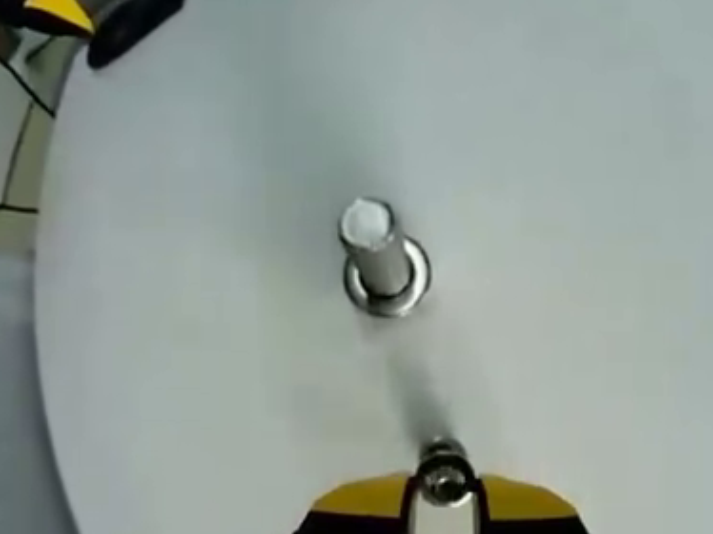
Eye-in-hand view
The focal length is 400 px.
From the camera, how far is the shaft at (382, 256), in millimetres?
125 mm
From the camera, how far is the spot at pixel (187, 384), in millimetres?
187 mm
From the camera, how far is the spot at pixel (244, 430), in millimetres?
174 mm
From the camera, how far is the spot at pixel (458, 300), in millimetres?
174 mm
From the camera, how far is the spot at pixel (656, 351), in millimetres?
148 mm
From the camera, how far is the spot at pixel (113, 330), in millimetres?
206 mm
